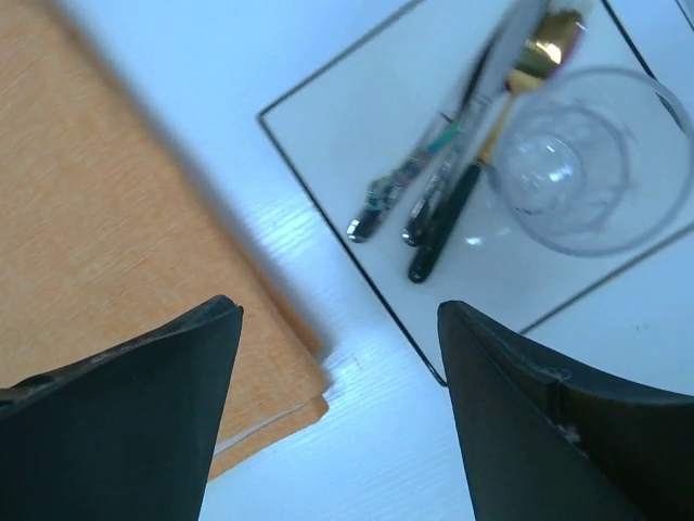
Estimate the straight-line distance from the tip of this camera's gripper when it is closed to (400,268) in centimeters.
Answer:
15.0

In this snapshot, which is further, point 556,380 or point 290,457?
point 290,457

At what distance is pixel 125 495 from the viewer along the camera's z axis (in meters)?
0.078

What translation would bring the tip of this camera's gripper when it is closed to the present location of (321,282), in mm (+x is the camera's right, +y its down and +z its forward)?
(-14, -1, 152)

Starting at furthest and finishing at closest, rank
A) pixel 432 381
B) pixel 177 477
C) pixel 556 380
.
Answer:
pixel 432 381
pixel 177 477
pixel 556 380

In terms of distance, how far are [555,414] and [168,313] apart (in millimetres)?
285

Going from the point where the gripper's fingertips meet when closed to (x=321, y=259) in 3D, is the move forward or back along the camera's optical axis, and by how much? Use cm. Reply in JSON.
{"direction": "forward", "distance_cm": 15.1}

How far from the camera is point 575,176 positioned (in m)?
0.277

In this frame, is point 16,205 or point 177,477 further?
point 16,205

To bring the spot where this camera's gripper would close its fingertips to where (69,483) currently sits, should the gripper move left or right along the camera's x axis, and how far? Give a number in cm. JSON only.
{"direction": "left", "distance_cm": 3.9}

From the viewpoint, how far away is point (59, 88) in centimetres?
29.7

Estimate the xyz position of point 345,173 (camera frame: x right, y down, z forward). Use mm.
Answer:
(1, -57, 291)

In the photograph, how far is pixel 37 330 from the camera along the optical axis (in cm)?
31.5

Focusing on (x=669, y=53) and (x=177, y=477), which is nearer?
(x=177, y=477)

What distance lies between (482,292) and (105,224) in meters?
0.269

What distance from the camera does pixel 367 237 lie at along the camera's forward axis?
0.290 metres

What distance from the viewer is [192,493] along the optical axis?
4.36 inches

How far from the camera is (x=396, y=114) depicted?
0.931ft

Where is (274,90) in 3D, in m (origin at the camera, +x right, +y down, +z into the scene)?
(-0.048, -0.114, 0.291)

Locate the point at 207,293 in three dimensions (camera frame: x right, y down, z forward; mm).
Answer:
(-96, 26, 299)

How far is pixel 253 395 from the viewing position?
0.301 meters

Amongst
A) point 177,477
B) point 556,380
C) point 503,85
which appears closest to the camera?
point 556,380

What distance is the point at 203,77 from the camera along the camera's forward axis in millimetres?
295

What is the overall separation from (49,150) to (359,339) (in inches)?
10.24

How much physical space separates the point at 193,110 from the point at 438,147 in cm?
17.1

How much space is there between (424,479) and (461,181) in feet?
0.709

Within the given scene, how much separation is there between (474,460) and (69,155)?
1.060 ft
